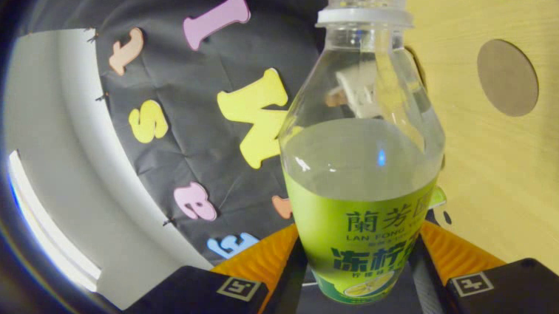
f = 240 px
What's the camera's distance to the spot at (209, 2) in cm? Round it. Spell it out.
=> seventy centimetres
From where this photo was taken, how far away is the spot at (174, 105) in cm? Round it. Spell it out.
=> ninety-one centimetres
Next: the spot at (515, 240) or the spot at (333, 241), which is closer to the camera?
=> the spot at (333, 241)
